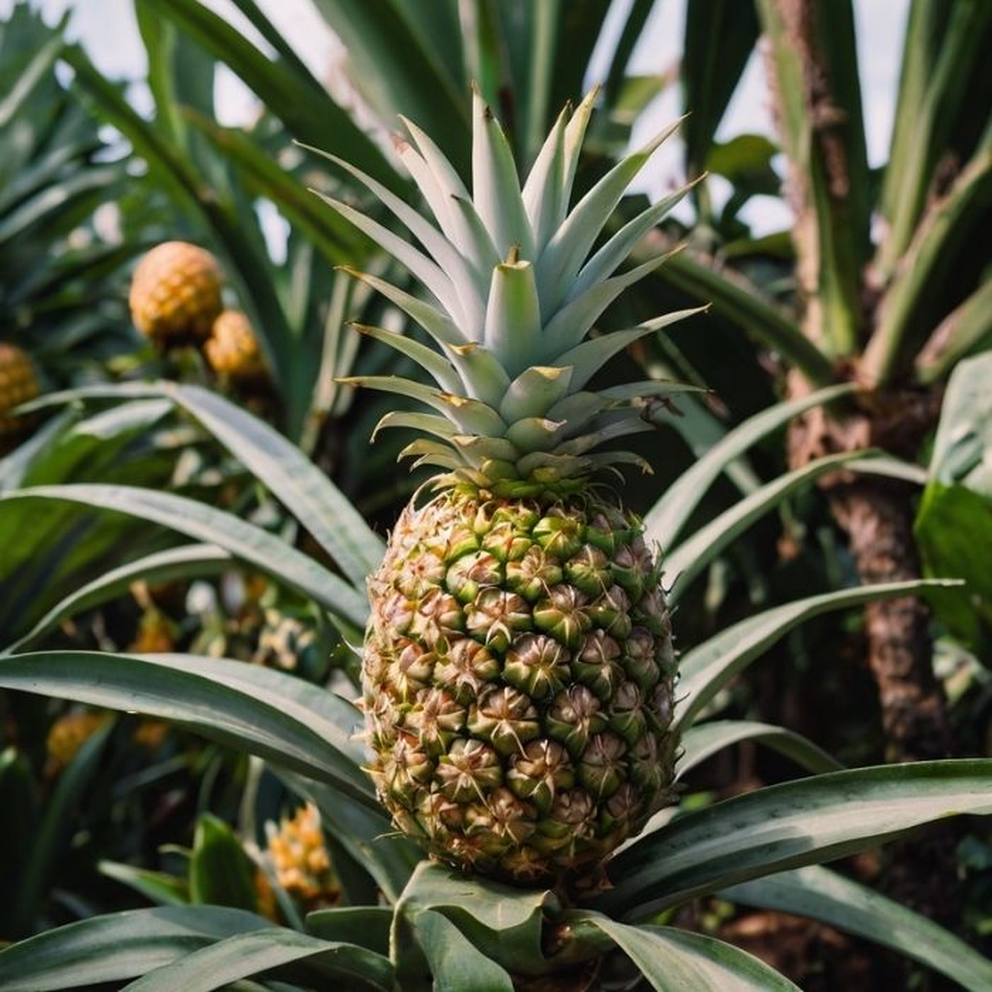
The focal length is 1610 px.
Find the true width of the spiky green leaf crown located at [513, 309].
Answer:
0.166 meters.
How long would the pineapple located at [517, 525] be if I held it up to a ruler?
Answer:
0.315 meters.
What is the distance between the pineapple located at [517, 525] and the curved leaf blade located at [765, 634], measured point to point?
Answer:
0.125 meters.
